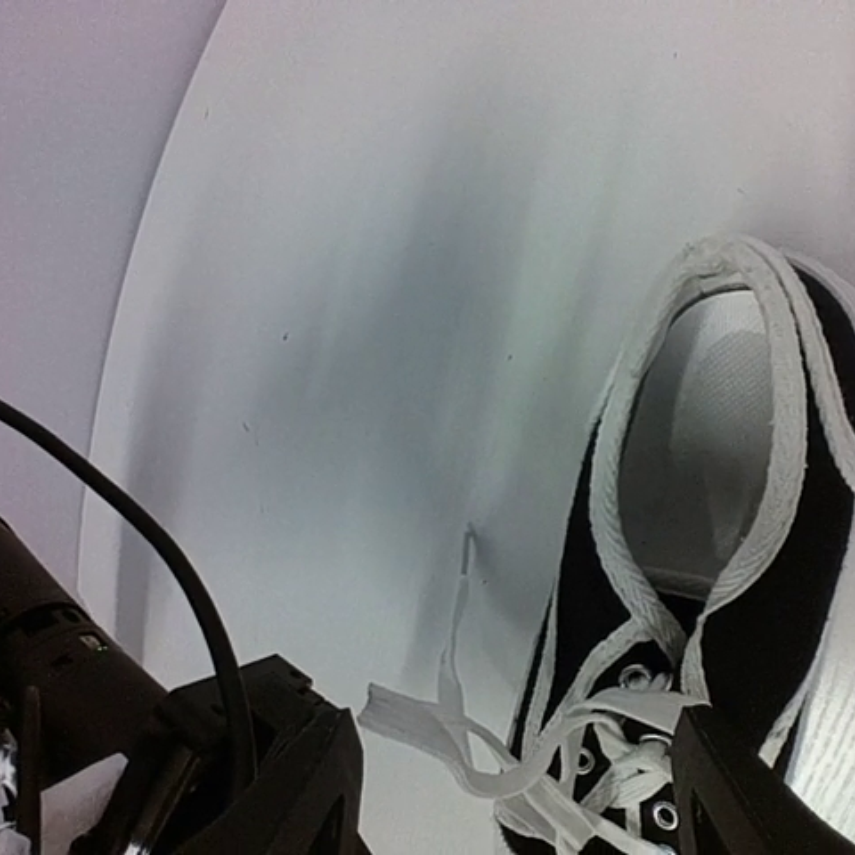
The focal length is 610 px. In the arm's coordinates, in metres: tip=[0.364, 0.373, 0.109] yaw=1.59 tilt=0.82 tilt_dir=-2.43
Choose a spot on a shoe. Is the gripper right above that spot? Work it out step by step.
Shoe: at (677, 458)
Going straight down, the gripper lands at: (642, 669)
Gap right in the image: about -0.001 m
Gap up in the image: about 0.053 m
Image right, in the arm's axes = (cos(yaw), sin(yaw)) = (cos(1.59), sin(1.59)) = (-0.019, 1.000)
Image up, in the arm's axes = (-sin(yaw), cos(yaw)) = (-1.000, -0.019)
Move = gap right * image right + gap up * image up = -0.001 * (-0.019, 1.000) + 0.053 * (-1.000, -0.019) = (-0.053, -0.002) m
Target = tip + move = (0.364, 0.373) + (-0.053, -0.002) = (0.311, 0.371) m
Distance to move = sqrt((-0.053)^2 + (-0.002)^2) = 0.053 m
Lined up (within 0.02 m)? 0.053 >= 0.02, so no
